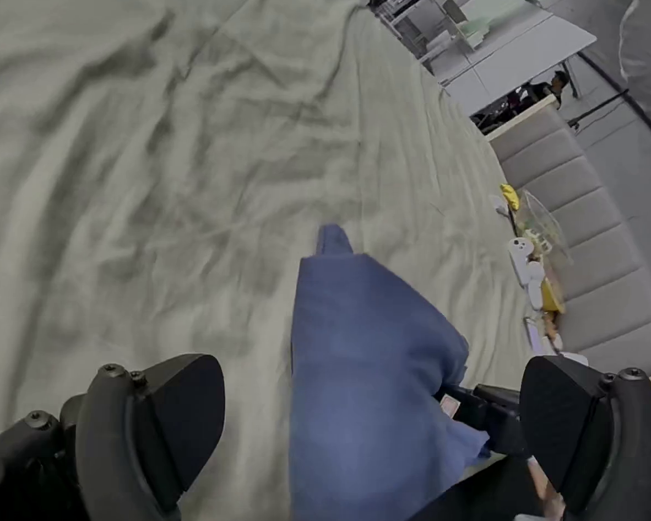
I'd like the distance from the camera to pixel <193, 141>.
0.190 meters.
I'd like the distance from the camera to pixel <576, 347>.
0.701 meters.
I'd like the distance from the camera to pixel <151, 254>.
0.150 meters.
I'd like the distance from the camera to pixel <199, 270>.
0.167 meters.
